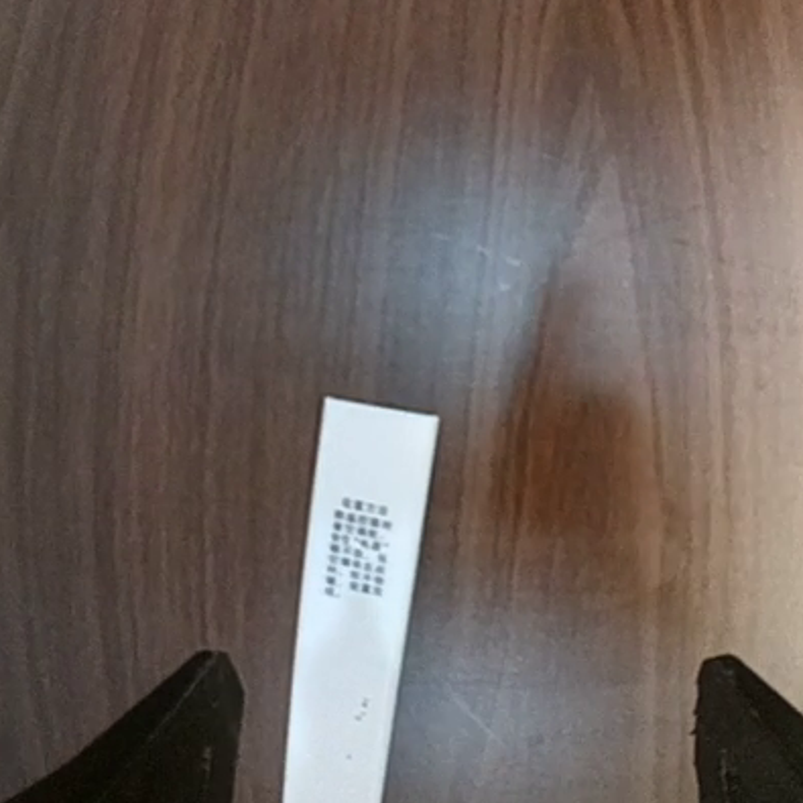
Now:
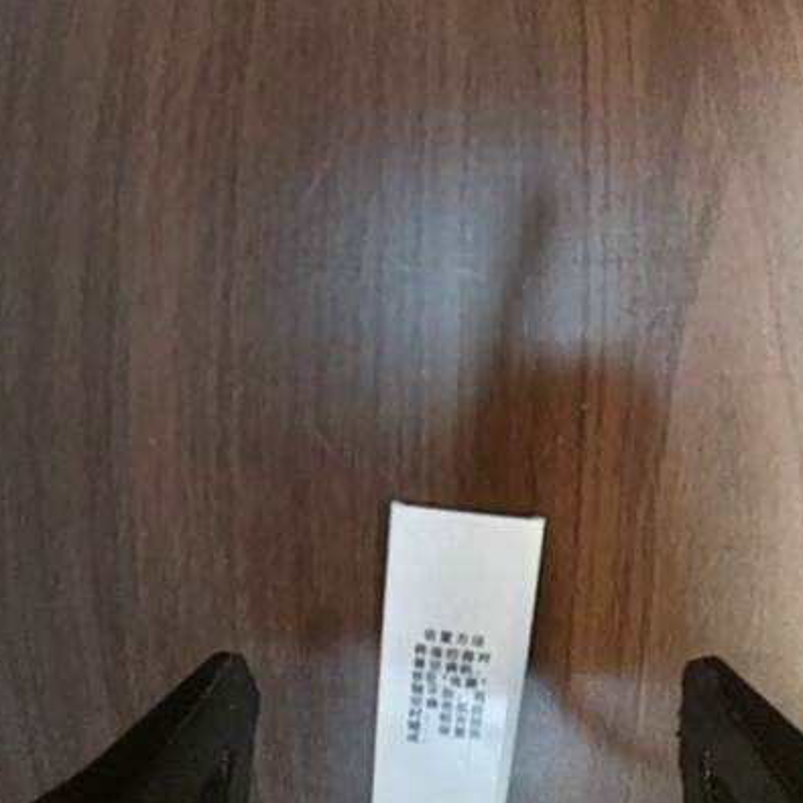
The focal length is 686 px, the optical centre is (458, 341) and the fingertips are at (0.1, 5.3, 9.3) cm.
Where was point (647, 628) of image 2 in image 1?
[519, 515]
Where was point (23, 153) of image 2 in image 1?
[67, 121]
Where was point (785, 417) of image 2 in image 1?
[640, 353]
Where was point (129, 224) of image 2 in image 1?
[148, 182]
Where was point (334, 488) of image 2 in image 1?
[285, 387]
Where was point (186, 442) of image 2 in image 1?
[177, 348]
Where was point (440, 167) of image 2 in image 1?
[381, 149]
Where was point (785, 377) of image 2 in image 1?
[642, 322]
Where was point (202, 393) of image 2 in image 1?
[193, 311]
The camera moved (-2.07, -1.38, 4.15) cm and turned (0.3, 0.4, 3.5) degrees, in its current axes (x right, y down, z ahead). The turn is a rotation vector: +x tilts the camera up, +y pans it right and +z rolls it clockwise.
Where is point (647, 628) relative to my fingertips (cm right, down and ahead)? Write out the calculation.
In image 1: (519, 515)
Lens distortion: too large to triangulate
Estimated depth ≈ 12.5 cm
Right of the camera ≈ 3.8 cm
Down from the camera ≈ 5.7 cm
From the fingertips = (right, down, depth) − fingertips = (3.8, 5.7, 12.5) − (0.1, 5.3, 9.3) = (3.7, 0.4, 3.2) cm
Is that point where the fingertips would close? no
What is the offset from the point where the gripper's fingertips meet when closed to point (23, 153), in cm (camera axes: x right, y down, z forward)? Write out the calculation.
In image 1: (67, 121)
Lens distortion: too large to triangulate
Estimated depth ≈ 14.3 cm
Right of the camera ≈ -10.8 cm
Down from the camera ≈ -4.7 cm
From the fingertips = (right, down, depth) − fingertips = (-10.8, -4.7, 14.3) − (0.1, 5.3, 9.3) = (-10.9, -10.0, 5.0) cm
Is that point where the fingertips would close? no
